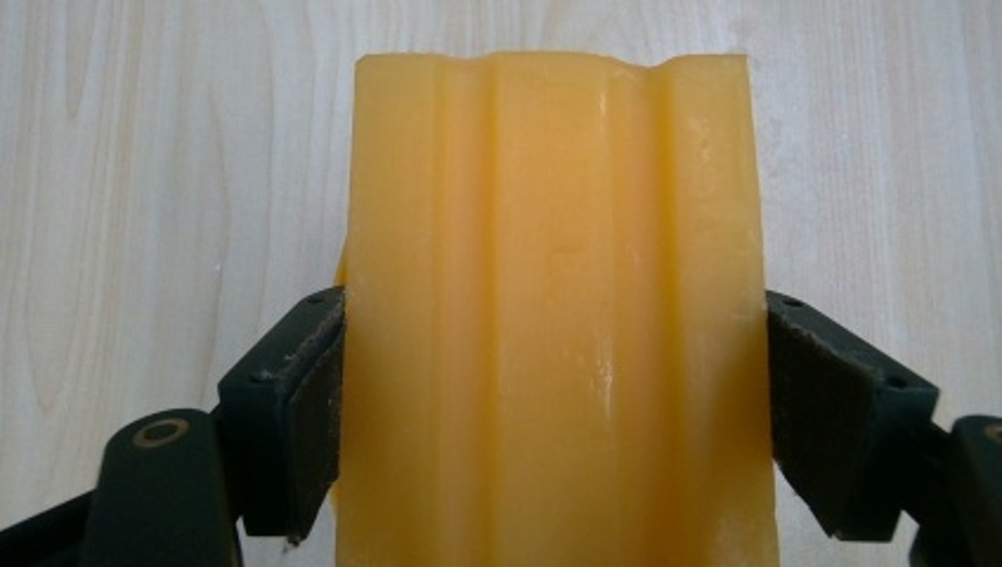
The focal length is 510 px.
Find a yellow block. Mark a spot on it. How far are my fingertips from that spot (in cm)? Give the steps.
Where the fingertips would meet: pixel (544, 317), depth ≈ 11.4 cm
Yellow block: pixel (554, 426), depth ≈ 7.8 cm
Ahead = object depth − fingertip depth = 7.8 − 11.4 = -3.6 cm
Right of the fingertips ≈ -0.2 cm
Down from the fingertips ≈ 1.4 cm
Distance = √(ahead² + right² + down²) = √((-3.6)² + (-0.2)² + 1.4²) = 3.9 cm
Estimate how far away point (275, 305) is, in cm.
17.2
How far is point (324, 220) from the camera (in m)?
0.18
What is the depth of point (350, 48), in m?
0.18
